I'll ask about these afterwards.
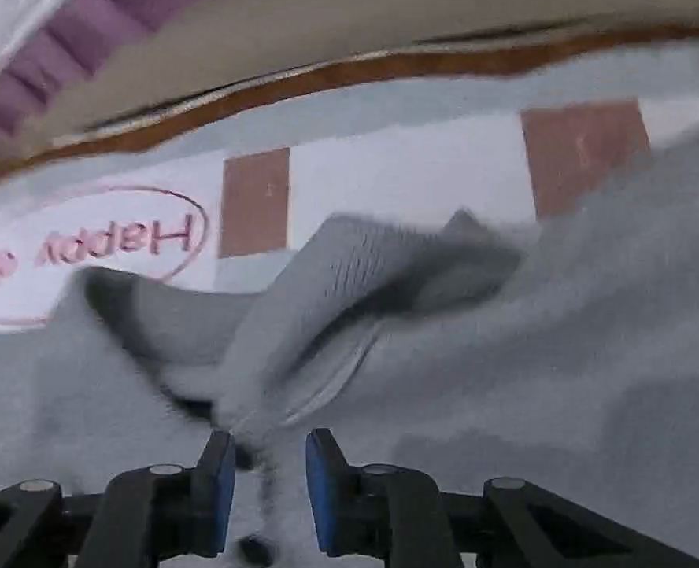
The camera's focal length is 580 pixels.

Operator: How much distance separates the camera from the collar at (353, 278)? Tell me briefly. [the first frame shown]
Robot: The depth is 21.8 centimeters.
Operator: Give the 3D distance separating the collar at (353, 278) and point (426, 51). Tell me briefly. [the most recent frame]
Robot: Just about 18.0 centimeters.
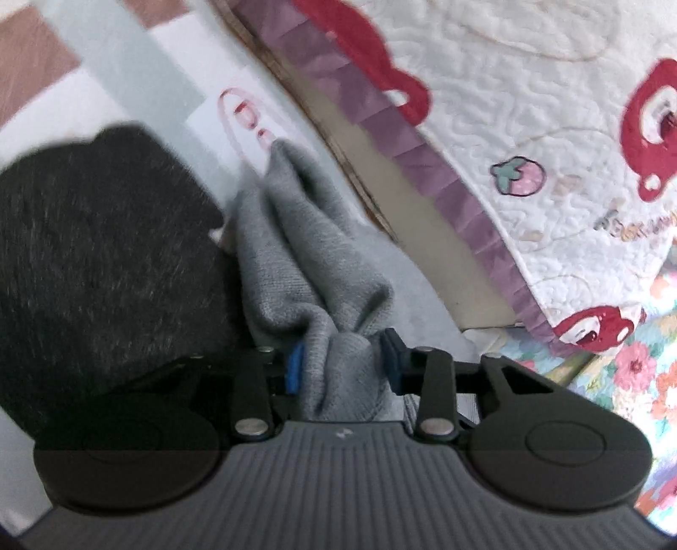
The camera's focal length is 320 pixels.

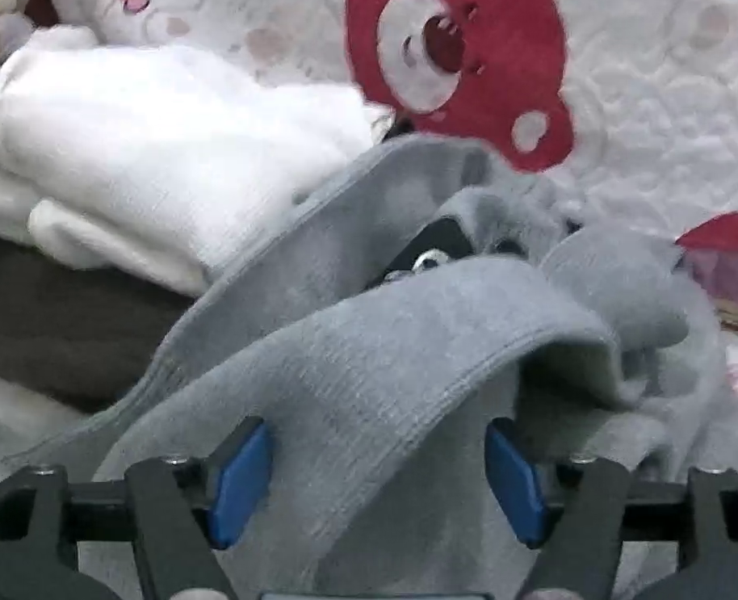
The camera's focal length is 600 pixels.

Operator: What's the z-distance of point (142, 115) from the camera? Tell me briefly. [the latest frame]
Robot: Its depth is about 23.2 centimeters.
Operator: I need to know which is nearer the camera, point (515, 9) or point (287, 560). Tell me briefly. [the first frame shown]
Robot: Point (287, 560).
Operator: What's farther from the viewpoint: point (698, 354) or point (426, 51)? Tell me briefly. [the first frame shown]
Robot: I'd go with point (426, 51).
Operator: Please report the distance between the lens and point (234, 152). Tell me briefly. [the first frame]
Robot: It's roughly 35.6 centimeters from the lens.
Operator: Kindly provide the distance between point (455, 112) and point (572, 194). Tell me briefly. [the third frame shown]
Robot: Looks like 12.0 centimeters.
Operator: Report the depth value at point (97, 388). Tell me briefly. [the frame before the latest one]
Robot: I'd say 9.5 centimeters.
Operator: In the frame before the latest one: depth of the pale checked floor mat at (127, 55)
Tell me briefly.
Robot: The pale checked floor mat at (127, 55) sits about 12.1 centimeters away.
